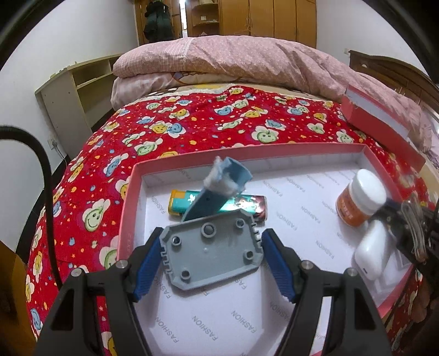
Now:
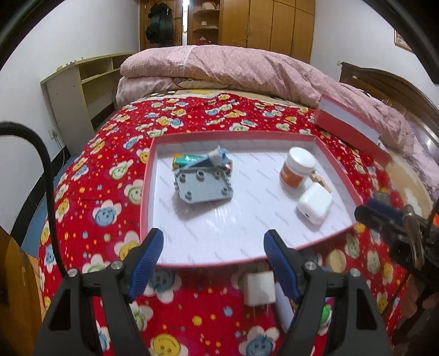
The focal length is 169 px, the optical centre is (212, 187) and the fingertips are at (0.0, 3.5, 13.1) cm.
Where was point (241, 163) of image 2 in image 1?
[278, 198]
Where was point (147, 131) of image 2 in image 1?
[135, 145]
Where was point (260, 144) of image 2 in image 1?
[299, 161]
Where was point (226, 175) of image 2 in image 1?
[256, 224]
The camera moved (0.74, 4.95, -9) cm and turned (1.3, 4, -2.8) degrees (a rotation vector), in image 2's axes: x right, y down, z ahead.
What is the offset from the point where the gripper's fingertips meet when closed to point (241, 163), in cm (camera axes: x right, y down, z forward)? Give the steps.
In image 1: (278, 198)
Lens distortion: small
With the camera's turn undone = (278, 198) rotated by (-1.3, -4, 2.8) degrees = (264, 204)
Shift in y = 204 − 163 = 41 px
Pixels from centre = 204 − 187 = 17 px
Depth = (focal length × move down − pixels from centre × move ahead) / shift = (169 × 4.95 − 17 × (-9)) / 41 = (836.55 − (-153)) / 41 = 989.55 / 41 = 24.1 cm
Right of the camera = (x − centre x) × depth / focal length = (241 − 212) × 24.1 / 169 = 4.1 cm
Down from the camera = (y − centre y) × depth / focal length = (163 − 187) × 24.1 / 169 = -3.4 cm
From the fingertips = (right, down, depth) − fingertips = (4.1, -3.4, 24.1) − (0.0, 3.5, 13.1) = (4.1, -6.9, 11.0) cm
Between the fingers? no
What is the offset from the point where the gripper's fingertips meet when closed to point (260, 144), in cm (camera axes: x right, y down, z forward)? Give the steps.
In image 1: (299, 161)
Lens distortion: too large to triangulate
Estimated depth ≈ 25.5 cm
Right of the camera ≈ 7.6 cm
Down from the camera ≈ -6.9 cm
From the fingertips = (right, down, depth) − fingertips = (7.6, -6.9, 25.5) − (0.0, 3.5, 13.1) = (7.6, -10.4, 12.4) cm
Between the fingers? no
